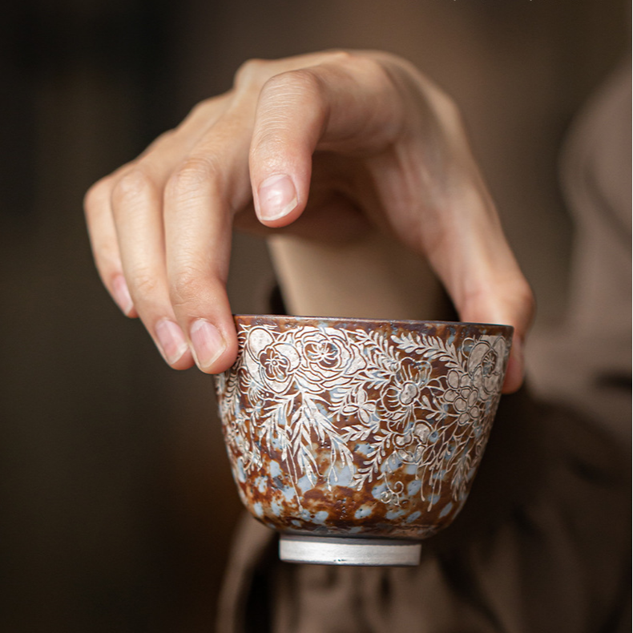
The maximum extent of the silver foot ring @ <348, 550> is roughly 0.036 m.
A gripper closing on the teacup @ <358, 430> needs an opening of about 0.068 m.
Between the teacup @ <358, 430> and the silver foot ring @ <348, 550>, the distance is 0.037 m.
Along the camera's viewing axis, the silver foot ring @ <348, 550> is 0.243 m out.
